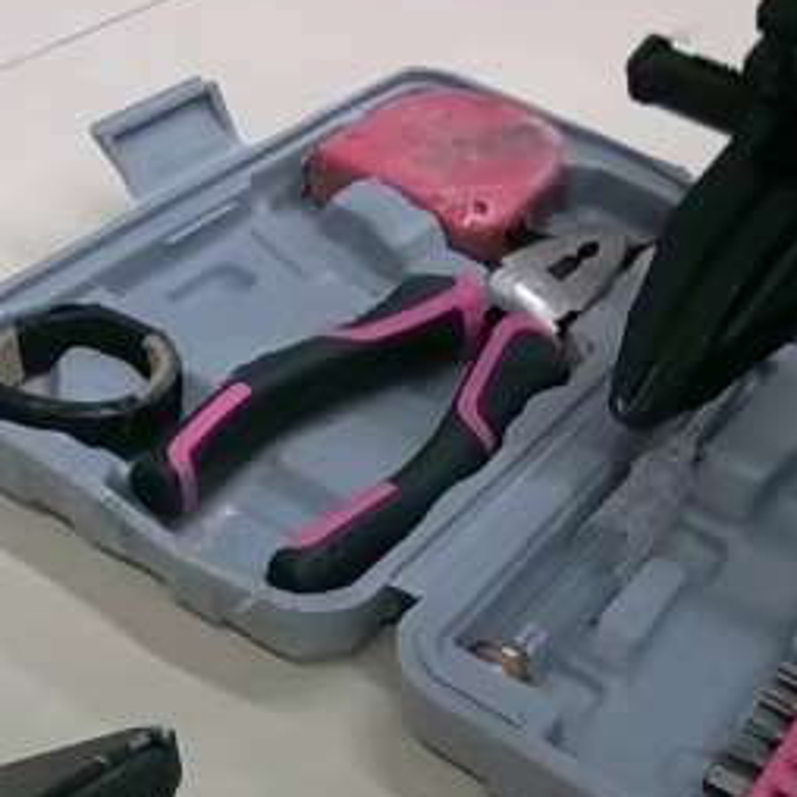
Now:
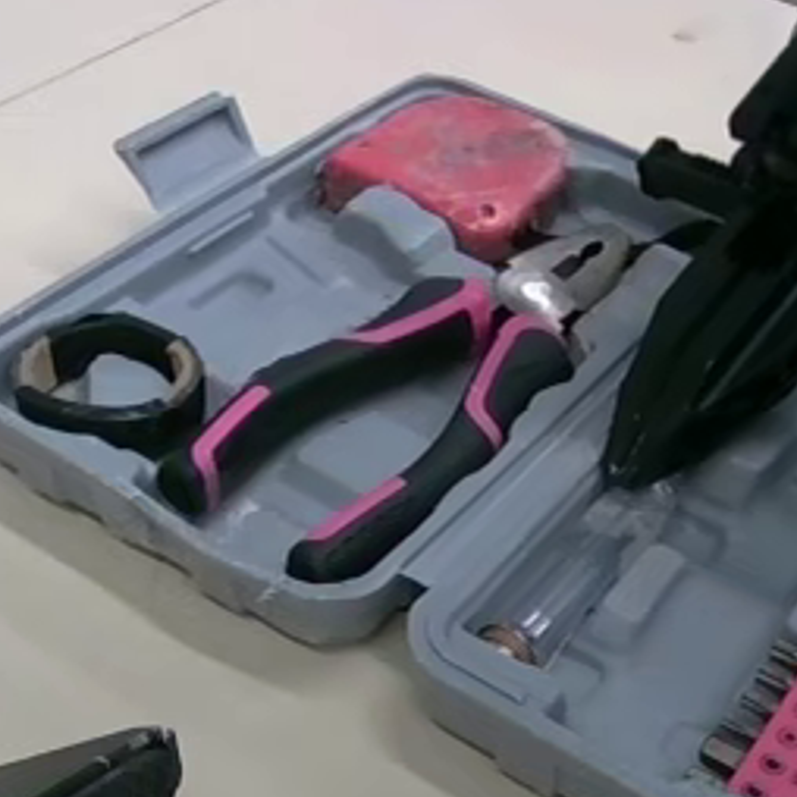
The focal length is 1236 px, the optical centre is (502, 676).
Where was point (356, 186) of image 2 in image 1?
[342, 179]
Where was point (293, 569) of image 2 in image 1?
[274, 578]
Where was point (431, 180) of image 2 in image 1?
[421, 175]
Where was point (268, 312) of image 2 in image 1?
[249, 307]
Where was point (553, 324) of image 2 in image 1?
[548, 326]
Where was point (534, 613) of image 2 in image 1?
[529, 627]
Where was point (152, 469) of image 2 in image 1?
[125, 469]
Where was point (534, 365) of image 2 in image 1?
[529, 367]
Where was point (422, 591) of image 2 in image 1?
[411, 603]
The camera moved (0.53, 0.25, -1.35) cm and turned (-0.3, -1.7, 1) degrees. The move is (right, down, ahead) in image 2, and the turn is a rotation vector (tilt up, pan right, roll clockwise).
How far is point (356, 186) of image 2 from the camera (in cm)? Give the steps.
In image 1: (342, 179)
Lens distortion: small
Without the rotation = (342, 179) rotated by (0.3, 1.7, -1) degrees = (370, 176)
Disparity in x = 370 - 356 = 14 px
Pixels from centre = 370 - 502 = -132 px
Depth = (focal length · move right - pixels from centre · move ahead) / disparity = (1236 · 0.53 - (-132) · (-1.35)) / 14 = (655.08 - 178.2) / 14 = 476.88 / 14 = 34.1 cm
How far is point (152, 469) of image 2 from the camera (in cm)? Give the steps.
In image 1: (125, 469)
Lens distortion: small
Without the rotation = (125, 469) rotated by (0.3, 1.7, -1) degrees = (161, 470)
Disparity in x = 161 - 152 = 9 px, too small to triangulate
Estimated depth ≈ 26.6 cm
